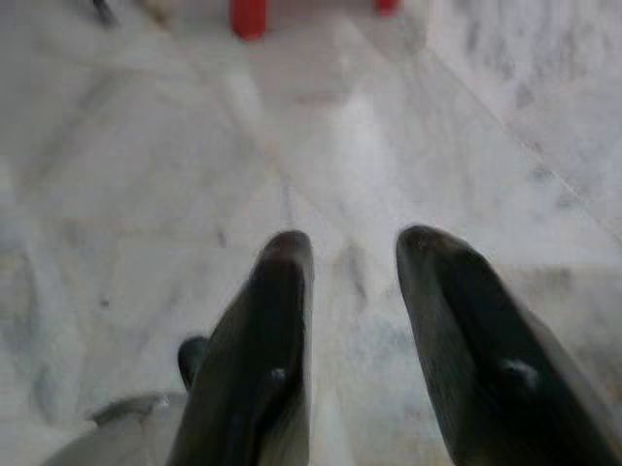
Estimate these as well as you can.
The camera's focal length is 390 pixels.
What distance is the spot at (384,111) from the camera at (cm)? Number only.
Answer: 81.1
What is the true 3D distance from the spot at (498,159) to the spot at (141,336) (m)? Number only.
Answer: 0.752
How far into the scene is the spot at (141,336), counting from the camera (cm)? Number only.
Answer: 66.3
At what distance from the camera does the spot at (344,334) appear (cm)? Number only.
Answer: 68.5
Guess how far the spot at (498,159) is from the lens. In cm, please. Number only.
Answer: 79.2
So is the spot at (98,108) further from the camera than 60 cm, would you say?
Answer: Yes.
